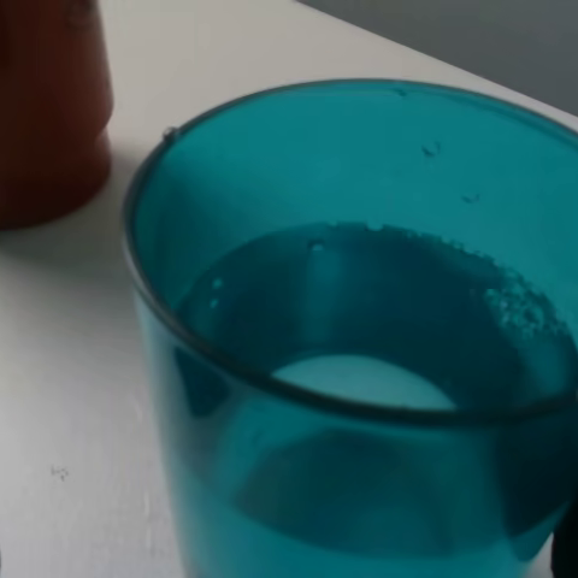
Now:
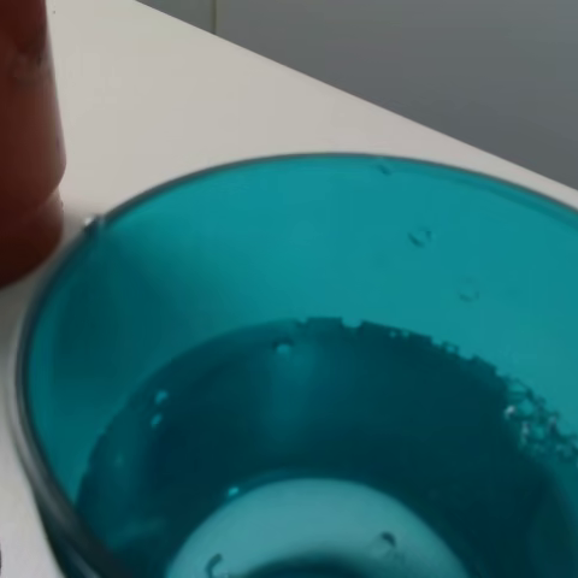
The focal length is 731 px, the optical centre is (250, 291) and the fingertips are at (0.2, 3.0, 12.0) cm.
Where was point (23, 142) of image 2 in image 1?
[77, 83]
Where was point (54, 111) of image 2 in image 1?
[103, 54]
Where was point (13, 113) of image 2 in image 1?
[68, 56]
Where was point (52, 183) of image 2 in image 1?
[102, 122]
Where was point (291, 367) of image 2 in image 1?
[324, 264]
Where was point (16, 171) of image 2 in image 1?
[71, 110]
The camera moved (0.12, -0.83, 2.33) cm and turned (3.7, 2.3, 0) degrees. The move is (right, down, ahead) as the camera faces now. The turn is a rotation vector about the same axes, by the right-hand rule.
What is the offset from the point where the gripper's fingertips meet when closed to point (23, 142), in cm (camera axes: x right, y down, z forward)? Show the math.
Same point in image 1: (77, 83)
Lens distortion: small
With the camera's turn undone = (77, 83) rotated by (-3.7, -2.3, 0) degrees = (49, 131)
Parallax in x = 49 - 23 = 26 px
Pixels from centre = 49 - 250 = -201 px
Depth = (focal length * move right - pixels from centre * move ahead) / parallax = (731 * 0.12 - (-201) * 2.33) / 26 = (87.72 - (-468.33)) / 26 = 556.05 / 26 = 21.4 cm
Right of the camera = (x - centre x) * depth / focal length = (23 - 250) * 21.4 / 731 = -6.6 cm
Down from the camera = (y - centre y) * depth / focal length = (142 - 291) * 21.4 / 731 = -4.4 cm
Offset = (right, down, depth) - fingertips = (-6.6, -4.4, 21.4) - (0.2, 3.0, 12.0) = (-6.8, -7.4, 9.4) cm
If I closed now, would that point be between the fingertips? no
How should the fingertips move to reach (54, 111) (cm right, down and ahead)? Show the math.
Same point in image 1: (103, 54)
Lens distortion: small
With the camera's turn undone = (103, 54) rotated by (-3.7, -2.3, 0) degrees = (75, 103)
Parallax in x = 75 - 54 = 21 px
Pixels from centre = 75 - 250 = -175 px
Depth = (focal length * move right - pixels from centre * move ahead) / parallax = (731 * 0.12 - (-175) * 2.33) / 21 = (87.72 - (-407.75)) / 21 = 495.47 / 21 = 23.6 cm
Right of the camera = (x - centre x) * depth / focal length = (54 - 250) * 23.6 / 731 = -6.3 cm
Down from the camera = (y - centre y) * depth / focal length = (111 - 291) * 23.6 / 731 = -5.8 cm
Offset = (right, down, depth) - fingertips = (-6.3, -5.8, 23.6) - (0.2, 3.0, 12.0) = (-6.5, -8.8, 11.6) cm
If I closed now, would that point be between the fingertips? no
